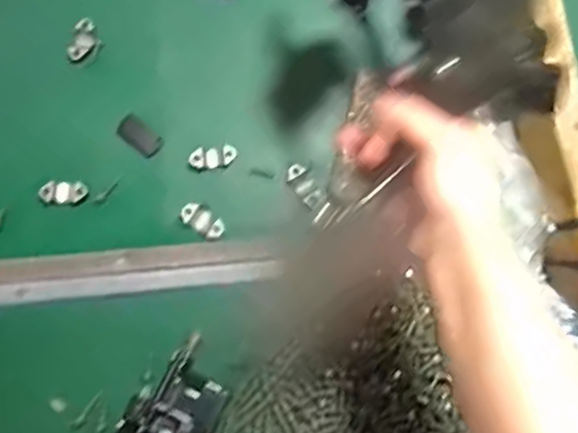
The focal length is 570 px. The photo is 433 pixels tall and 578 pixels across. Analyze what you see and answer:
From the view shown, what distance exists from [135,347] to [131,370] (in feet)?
0.064

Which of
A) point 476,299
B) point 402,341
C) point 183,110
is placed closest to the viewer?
point 476,299

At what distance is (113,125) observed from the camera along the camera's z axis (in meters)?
0.593

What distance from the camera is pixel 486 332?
330mm

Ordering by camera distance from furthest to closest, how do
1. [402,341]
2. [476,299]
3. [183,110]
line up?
[183,110] > [402,341] > [476,299]

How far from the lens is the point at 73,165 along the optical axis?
1.941 feet

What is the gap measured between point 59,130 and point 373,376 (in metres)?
0.390

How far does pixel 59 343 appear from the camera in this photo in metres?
0.595

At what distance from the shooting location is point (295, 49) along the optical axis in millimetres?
598

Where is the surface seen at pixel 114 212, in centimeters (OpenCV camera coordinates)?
(-17.4, -0.9, 59.6)

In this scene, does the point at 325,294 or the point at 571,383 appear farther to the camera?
the point at 325,294

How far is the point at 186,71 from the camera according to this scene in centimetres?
60.0

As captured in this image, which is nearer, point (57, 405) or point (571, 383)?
point (571, 383)

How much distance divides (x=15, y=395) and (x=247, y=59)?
0.392m

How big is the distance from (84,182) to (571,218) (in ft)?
1.504

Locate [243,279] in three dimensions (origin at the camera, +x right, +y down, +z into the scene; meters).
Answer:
(-0.043, 0.056, 0.585)

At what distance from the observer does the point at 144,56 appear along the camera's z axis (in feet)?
1.990

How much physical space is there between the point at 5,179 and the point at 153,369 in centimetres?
23.8

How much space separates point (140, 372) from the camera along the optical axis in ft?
1.909

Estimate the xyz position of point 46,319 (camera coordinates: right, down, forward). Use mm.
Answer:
(-232, 93, 596)

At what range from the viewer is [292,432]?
559 millimetres

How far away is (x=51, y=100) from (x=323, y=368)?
382 millimetres
